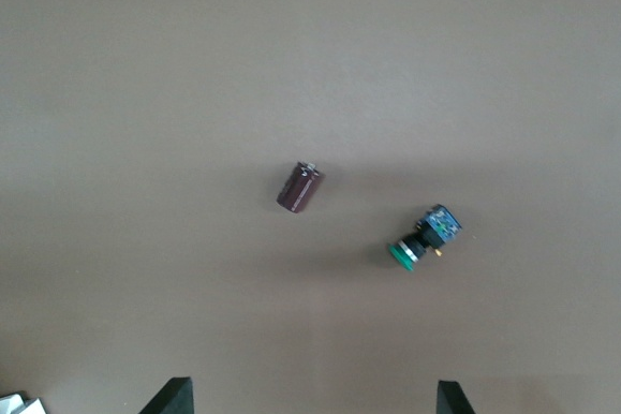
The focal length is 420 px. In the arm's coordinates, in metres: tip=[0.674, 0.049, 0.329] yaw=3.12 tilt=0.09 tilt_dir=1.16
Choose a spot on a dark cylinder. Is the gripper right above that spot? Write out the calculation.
Dark cylinder: at (298, 186)
Where the gripper would land: (343, 232)
Offset right in the picture ≈ -0.047 m
Offset up in the picture ≈ 0.056 m
Picture right, in the arm's axes = (cos(yaw), sin(yaw)) = (cos(3.12), sin(3.12)) = (-1.000, 0.022)
Picture up, in the arm's axes = (-sin(yaw), cos(yaw)) = (-0.022, -1.000)
Move = offset right × picture right + offset up × picture up = -0.047 × (-1.000, 0.022) + 0.056 × (-0.022, -1.000) = (0.046, -0.057) m
New position = tip + move = (0.674, 0.049) + (0.046, -0.057) = (0.720, -0.008) m
Distance to move = √(0.046² + (-0.057)²) = 0.073 m
Lined up (within 0.02 m)? 0.073 ≥ 0.02, so no
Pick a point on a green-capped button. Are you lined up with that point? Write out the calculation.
Green-capped button: at (424, 239)
Where the gripper would land: (343, 232)
Offset right in the picture ≈ 0.091 m
Offset up in the picture ≈ -0.006 m
Picture right, in the arm's axes = (cos(yaw), sin(yaw)) = (cos(3.12), sin(3.12)) = (-1.000, 0.022)
Picture up, in the arm's axes = (-sin(yaw), cos(yaw)) = (-0.022, -1.000)
Move = offset right × picture right + offset up × picture up = 0.091 × (-1.000, 0.022) + (-0.006) × (-0.022, -1.000) = (-0.091, 0.008) m
New position = tip + move = (0.674, 0.049) + (-0.091, 0.008) = (0.583, 0.057) m
Distance to move = √((-0.091)² + 0.008²) = 0.091 m
Lined up (within 0.02 m)? 0.091 ≥ 0.02, so no
